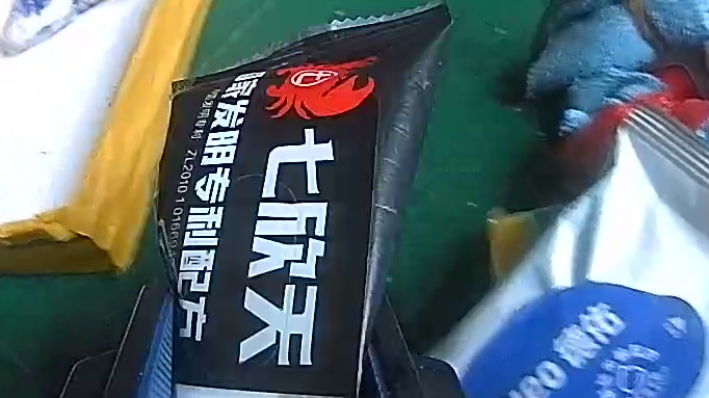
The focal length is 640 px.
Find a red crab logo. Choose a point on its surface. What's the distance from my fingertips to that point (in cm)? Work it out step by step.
Where the fingertips would meet: pixel (264, 333), depth ~ 12.9 cm
Red crab logo: pixel (310, 91), depth ~ 12.0 cm
Ahead = object depth - fingertip depth = 12.0 - 12.9 = -0.9 cm
Right of the fingertips ~ 0.8 cm
Down from the fingertips ~ -4.9 cm
Total distance = sqrt(ahead**2 + right**2 + down**2) = sqrt((-0.9)**2 + 0.8**2 + (-4.9)**2) = 5.0 cm
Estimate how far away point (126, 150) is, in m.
0.255
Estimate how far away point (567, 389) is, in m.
0.119
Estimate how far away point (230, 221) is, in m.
0.114
